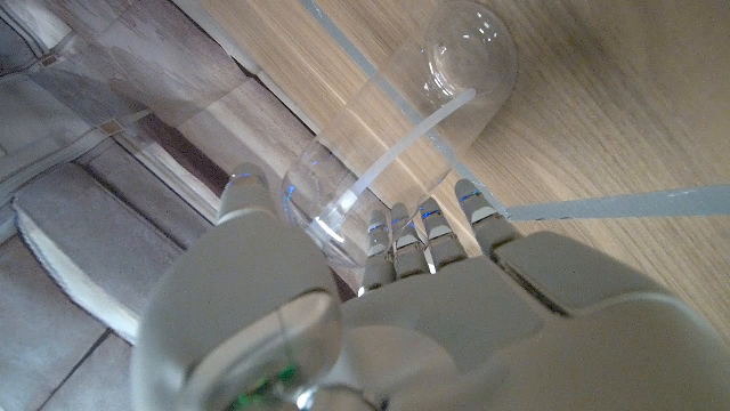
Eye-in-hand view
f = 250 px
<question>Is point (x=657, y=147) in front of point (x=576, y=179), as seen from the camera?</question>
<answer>Yep.</answer>
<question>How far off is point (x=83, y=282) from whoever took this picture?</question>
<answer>Roughly 327 millimeters.</answer>
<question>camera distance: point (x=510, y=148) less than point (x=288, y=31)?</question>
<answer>Yep.</answer>
